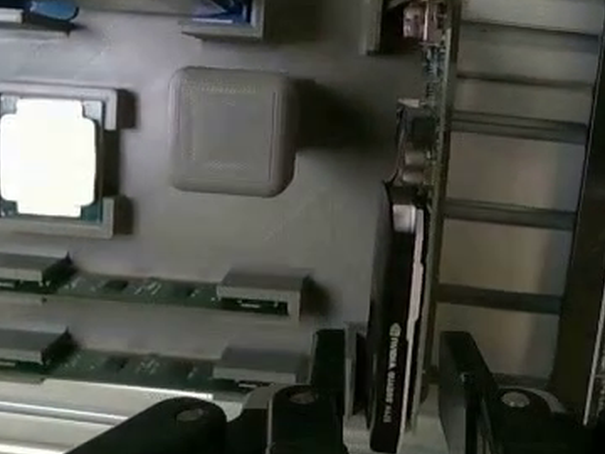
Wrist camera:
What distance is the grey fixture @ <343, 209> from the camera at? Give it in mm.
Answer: 293
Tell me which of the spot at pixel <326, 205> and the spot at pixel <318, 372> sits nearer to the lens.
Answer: spot at pixel <318, 372>
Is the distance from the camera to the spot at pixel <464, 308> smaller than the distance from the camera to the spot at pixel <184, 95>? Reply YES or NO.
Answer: NO.
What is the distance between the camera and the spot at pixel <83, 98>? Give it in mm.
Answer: 286
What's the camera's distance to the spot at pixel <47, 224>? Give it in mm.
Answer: 296
